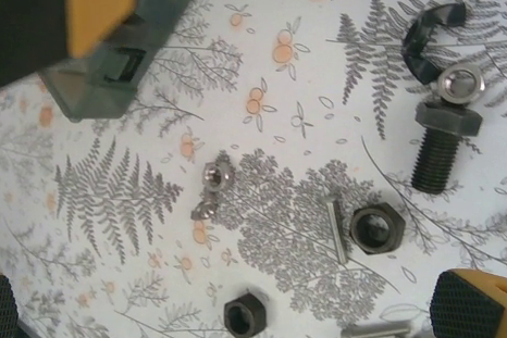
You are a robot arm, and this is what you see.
> If the image is split into two equal columns numbered 0 and 1 from the left, which holds the threaded shaft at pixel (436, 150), column 0 or column 1?
column 1
> Which way should I push the threaded shaft to get it farther from the black hex nut at pixel (244, 313): left or right, from the camera's view?
right
